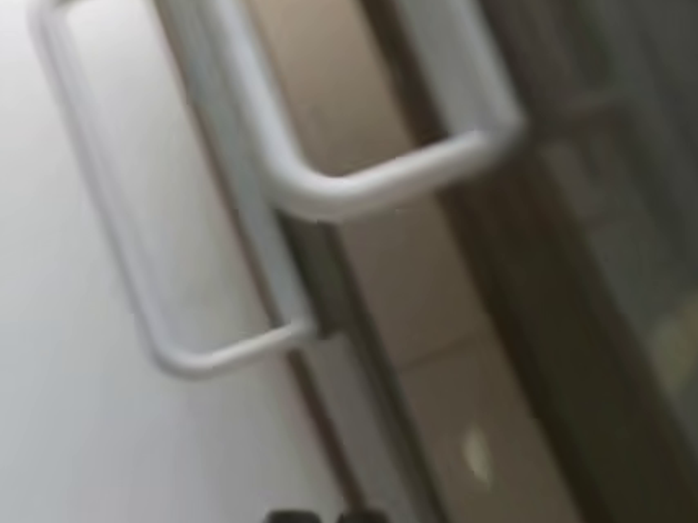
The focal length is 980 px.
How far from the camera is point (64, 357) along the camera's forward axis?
35.6 cm

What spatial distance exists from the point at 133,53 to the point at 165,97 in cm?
2.3

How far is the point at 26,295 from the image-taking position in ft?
1.182

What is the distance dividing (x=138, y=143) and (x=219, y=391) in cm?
10.7

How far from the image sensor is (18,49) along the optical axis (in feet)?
1.260

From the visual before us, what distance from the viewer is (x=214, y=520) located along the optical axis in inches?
13.76

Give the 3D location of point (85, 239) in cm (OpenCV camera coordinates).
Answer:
(-10.0, -0.8, 36.9)

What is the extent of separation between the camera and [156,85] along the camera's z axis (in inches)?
15.78

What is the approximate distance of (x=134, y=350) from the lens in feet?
1.186

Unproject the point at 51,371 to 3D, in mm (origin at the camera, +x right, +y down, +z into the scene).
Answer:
(-109, 40, 354)

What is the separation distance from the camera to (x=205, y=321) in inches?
14.82

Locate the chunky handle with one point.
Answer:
(398,178)

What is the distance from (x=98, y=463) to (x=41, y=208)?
0.099m

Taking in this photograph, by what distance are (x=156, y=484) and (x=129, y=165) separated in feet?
0.416

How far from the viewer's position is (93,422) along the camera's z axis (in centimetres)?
35.2
